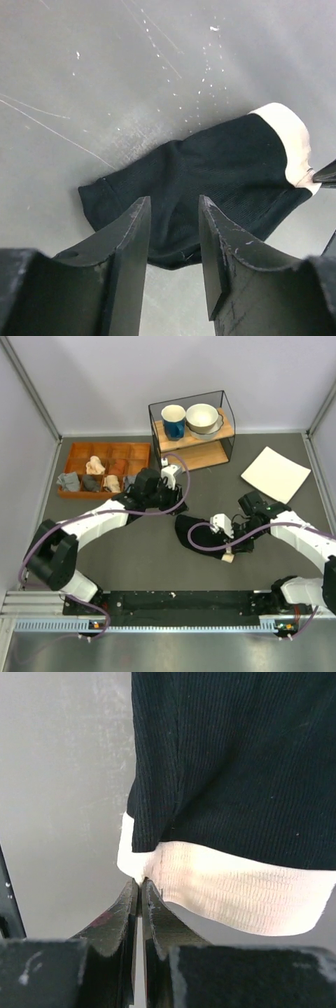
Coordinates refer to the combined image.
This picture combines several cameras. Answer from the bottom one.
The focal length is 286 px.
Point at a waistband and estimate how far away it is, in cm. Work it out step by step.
Pixel: (242, 889)
Edge pixels: (212, 920), (229, 854)
Size in pixels = √((229 - 212)² + (920 - 854)²) = 68 px
Physical size ≈ 3.5 cm
Distance = focal length × physical size / size in pixels = 286 × 3.5 / 68 = 14.7 cm
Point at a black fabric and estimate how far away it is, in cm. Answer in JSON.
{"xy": [250, 766], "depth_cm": 13.9}
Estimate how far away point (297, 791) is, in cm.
13.3
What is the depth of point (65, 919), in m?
0.222
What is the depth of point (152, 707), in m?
0.133
